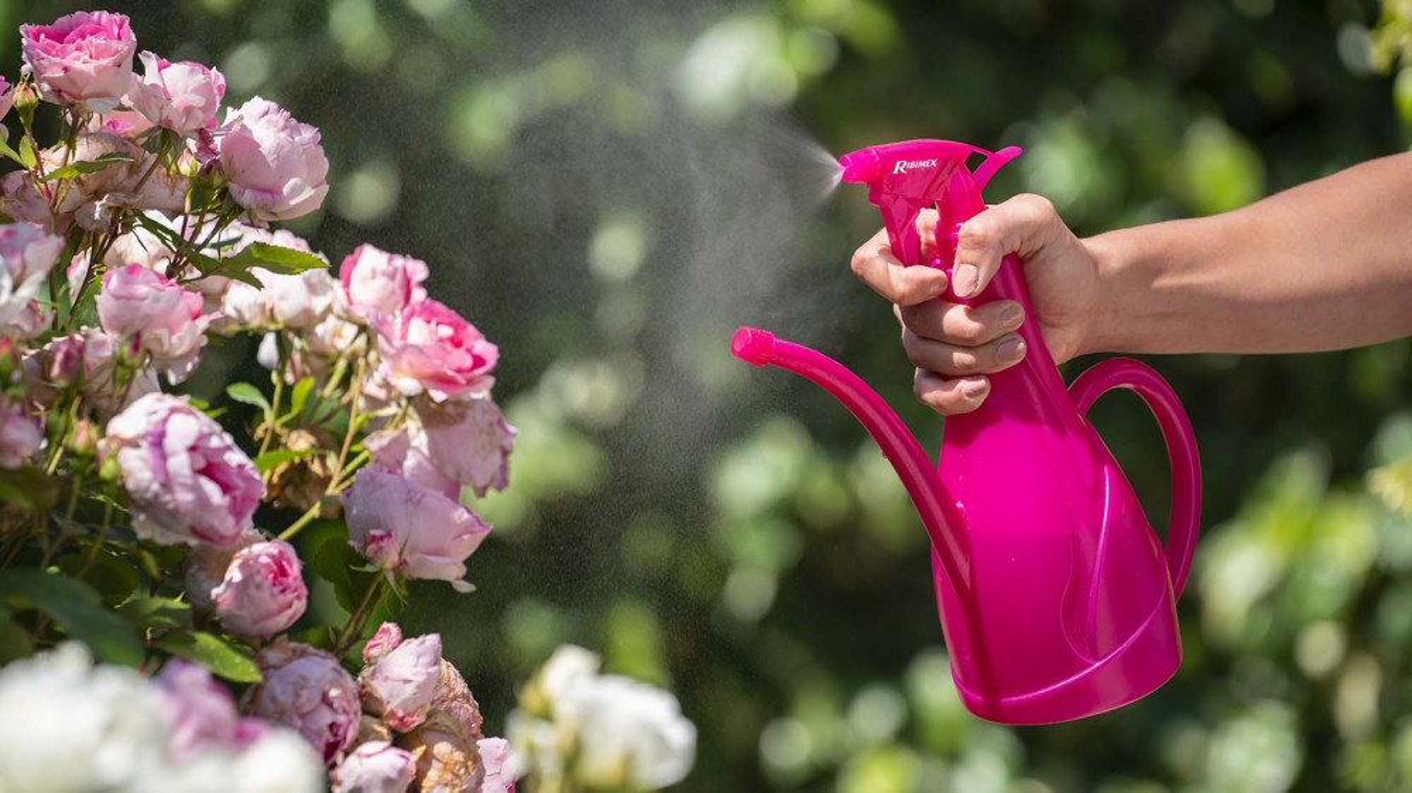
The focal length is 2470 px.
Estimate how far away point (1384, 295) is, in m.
1.59
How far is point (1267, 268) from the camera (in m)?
1.53
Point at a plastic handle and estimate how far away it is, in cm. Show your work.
Location: (1174, 449)
Edges: (1120, 359), (1185, 584)
Size in the image = sqrt((1185 - 1120)^2 + (584 - 359)^2) = 234 px
Real size ≈ 12.6 cm
Depth = focal length * real size / size in the image = 2470 * 12.6 / 234 = 133.0 cm
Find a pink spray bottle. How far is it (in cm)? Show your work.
Location: (1024, 487)
Edges: (884, 148), (1113, 707)
Size in the image = sqrt((1113 - 884)^2 + (707 - 148)^2) = 604 px
Real size ≈ 29.8 cm
Depth = focal length * real size / size in the image = 2470 * 29.8 / 604 = 121.9 cm
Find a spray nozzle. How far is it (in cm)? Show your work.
Location: (924, 188)
Edges: (845, 181), (1018, 154)
Size in the image = sqrt((1018 - 845)^2 + (181 - 154)^2) = 175 px
Real size ≈ 8.5 cm
Depth = focal length * real size / size in the image = 2470 * 8.5 / 175 = 120.0 cm
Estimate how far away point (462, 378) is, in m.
0.99
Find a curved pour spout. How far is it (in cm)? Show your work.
Location: (880, 432)
Edges: (753, 328), (967, 587)
Size in the image = sqrt((967 - 753)^2 + (587 - 328)^2) = 336 px
Real size ≈ 16.5 cm
Depth = focal length * real size / size in the image = 2470 * 16.5 / 336 = 121.3 cm
